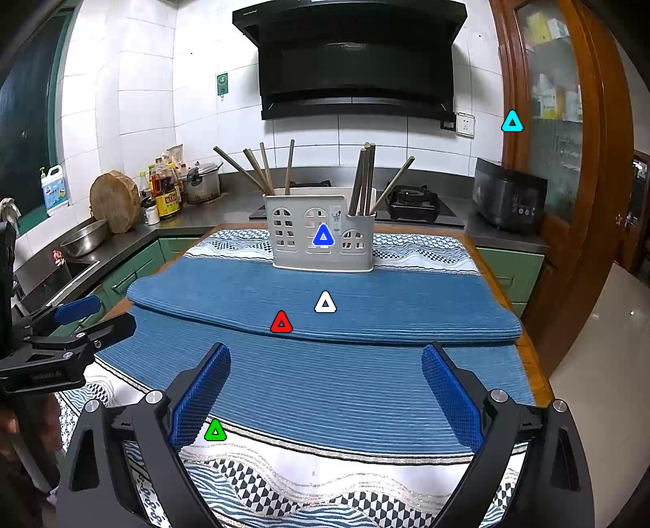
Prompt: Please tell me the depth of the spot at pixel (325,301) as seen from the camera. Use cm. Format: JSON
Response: {"value_cm": 38.5}

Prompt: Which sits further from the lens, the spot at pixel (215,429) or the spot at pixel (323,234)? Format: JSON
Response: {"value": "spot at pixel (323,234)"}

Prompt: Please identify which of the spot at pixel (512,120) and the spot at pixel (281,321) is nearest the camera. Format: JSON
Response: {"value": "spot at pixel (281,321)"}

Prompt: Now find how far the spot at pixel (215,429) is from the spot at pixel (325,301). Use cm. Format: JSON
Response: {"value_cm": 24.4}

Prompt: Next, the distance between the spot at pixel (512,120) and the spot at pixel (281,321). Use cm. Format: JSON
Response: {"value_cm": 132.9}

